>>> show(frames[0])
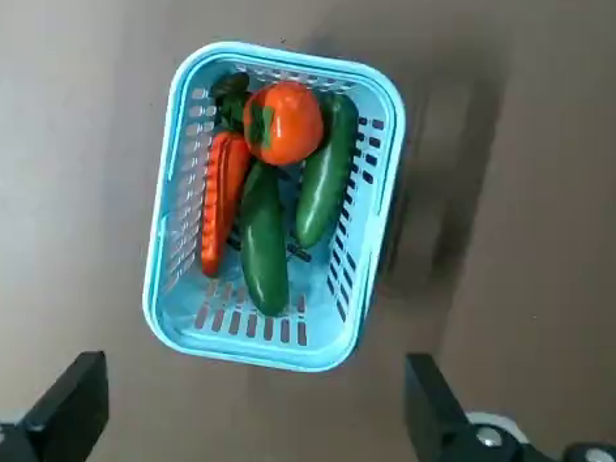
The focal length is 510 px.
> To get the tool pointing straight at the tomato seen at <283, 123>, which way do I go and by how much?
0.4 cm right / 7.1 cm up
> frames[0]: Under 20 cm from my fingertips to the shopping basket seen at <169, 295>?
No
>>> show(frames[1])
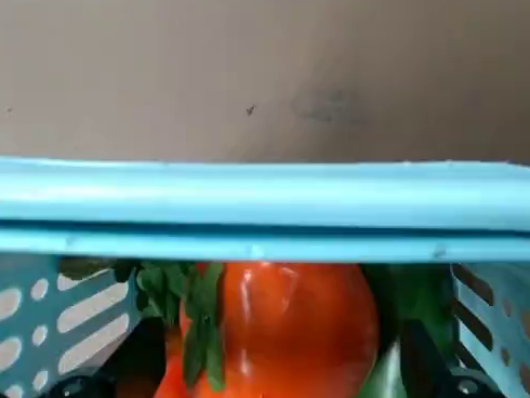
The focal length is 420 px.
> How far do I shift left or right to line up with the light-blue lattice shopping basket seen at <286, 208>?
0.5 cm right
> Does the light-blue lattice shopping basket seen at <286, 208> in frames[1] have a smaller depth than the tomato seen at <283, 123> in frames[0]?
Yes
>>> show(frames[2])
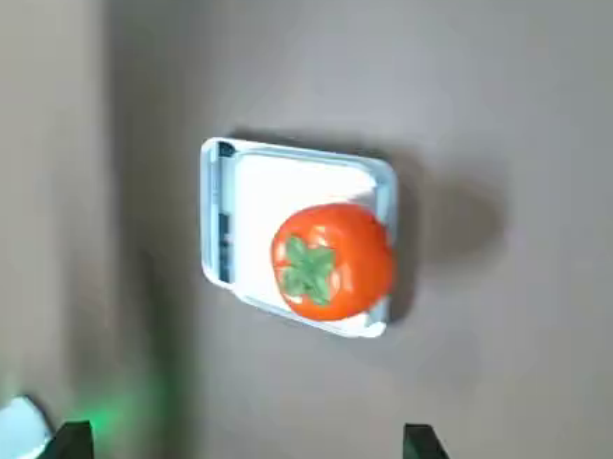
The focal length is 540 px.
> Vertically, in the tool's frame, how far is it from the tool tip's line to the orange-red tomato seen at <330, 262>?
1.8 cm up
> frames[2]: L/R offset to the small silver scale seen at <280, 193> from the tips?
0.6 cm right
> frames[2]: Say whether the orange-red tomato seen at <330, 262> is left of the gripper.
No
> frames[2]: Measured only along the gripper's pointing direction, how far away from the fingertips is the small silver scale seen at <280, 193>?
About 29.5 cm
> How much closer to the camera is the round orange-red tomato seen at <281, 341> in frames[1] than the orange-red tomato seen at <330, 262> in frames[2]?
21.1 cm
